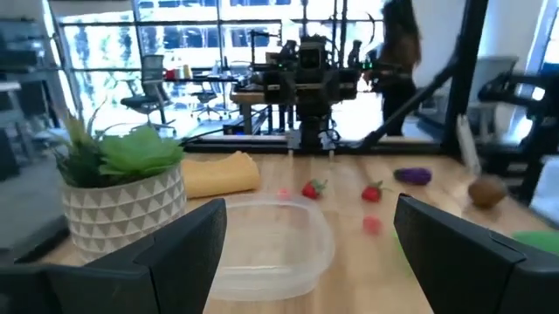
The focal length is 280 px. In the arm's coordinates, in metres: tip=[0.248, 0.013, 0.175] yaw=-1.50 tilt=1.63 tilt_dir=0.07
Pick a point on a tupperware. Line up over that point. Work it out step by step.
Tupperware: pixel (278, 247)
Spot straight below the gripper: below the image
Gap right in the image ≈ -0.014 m
Gap up in the image ≈ 0.237 m
Image right, in the arm's axes = (cos(yaw), sin(yaw)) = (cos(-1.50), sin(-1.50)) = (0.071, -0.997)
Image up, in the arm's axes = (-sin(yaw), cos(yaw)) = (0.997, 0.071)
Move = gap right × image right + gap up × image up = -0.014 × (0.071, -0.997) + 0.237 × (0.997, 0.071) = (0.235, 0.031) m
New position = tip + move = (0.248, 0.013) + (0.235, 0.031) = (0.483, 0.044) m
Distance to move = √(0.235² + 0.031²) = 0.237 m
Lined up to begin with (within 0.02 m)? 0.237 ≥ 0.02, so no
